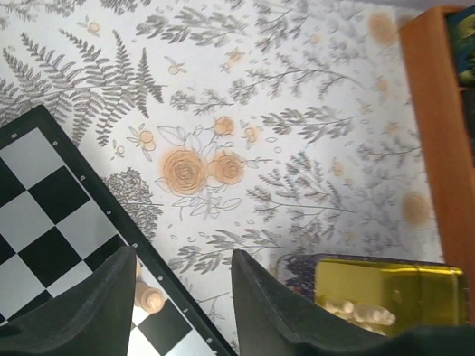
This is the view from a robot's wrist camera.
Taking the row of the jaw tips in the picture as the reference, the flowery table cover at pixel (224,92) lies above it.
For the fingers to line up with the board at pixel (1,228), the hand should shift 12.8 centimeters to the left.
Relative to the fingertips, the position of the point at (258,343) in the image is lower.
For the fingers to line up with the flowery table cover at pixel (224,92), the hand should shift 3.2 centimeters to the right.
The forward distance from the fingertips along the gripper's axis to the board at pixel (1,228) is 7.8 centimeters.
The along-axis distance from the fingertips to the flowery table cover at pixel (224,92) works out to 22.6 centimeters.
